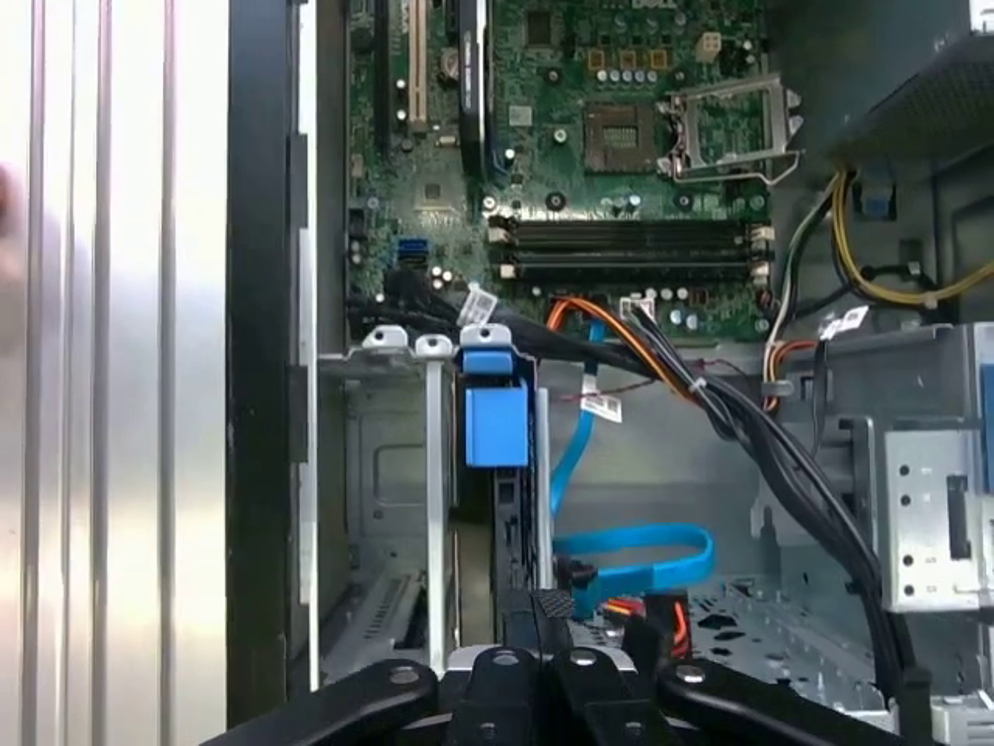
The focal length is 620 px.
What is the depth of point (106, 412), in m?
0.36
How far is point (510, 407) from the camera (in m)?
0.21
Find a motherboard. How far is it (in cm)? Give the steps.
Position in the image: (550, 148)
Opposite edges: (350, 170), (766, 170)
Span in pixels = 766 - 350 = 416 px
Real span ≈ 23.7 cm
Depth = focal length × real span / span in pixels = 620 × 23.7 / 416 = 35.3 cm
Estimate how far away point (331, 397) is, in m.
0.33
